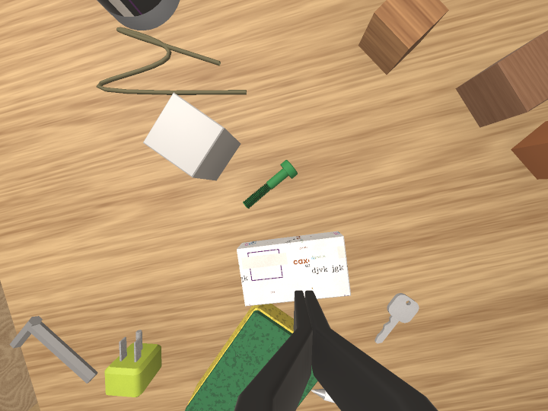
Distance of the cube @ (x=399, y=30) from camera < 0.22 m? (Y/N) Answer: Y.
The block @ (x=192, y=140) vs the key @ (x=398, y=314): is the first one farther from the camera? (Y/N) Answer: N.
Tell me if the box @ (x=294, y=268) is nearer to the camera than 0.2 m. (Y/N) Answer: Y.
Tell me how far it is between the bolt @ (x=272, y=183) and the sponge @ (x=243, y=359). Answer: 0.139 m.
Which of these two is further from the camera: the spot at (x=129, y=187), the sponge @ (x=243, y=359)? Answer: The spot at (x=129, y=187).
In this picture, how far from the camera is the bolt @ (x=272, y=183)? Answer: 0.177 m.
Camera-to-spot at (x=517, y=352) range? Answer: 0.185 m.
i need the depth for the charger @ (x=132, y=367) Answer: 0.175 m.
